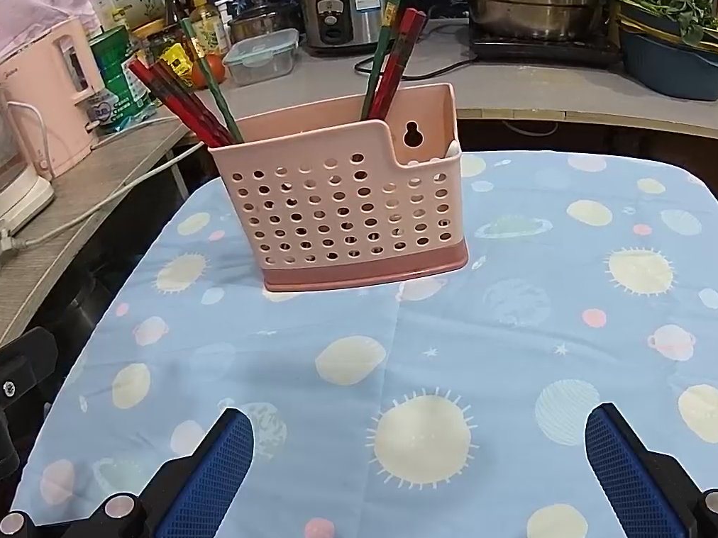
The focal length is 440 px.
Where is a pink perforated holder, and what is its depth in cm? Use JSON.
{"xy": [340, 200], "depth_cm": 31.8}
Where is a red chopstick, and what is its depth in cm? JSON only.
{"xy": [411, 24], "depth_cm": 28.0}
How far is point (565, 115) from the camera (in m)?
0.541
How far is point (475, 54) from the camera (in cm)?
69.0
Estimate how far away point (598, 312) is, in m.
0.325
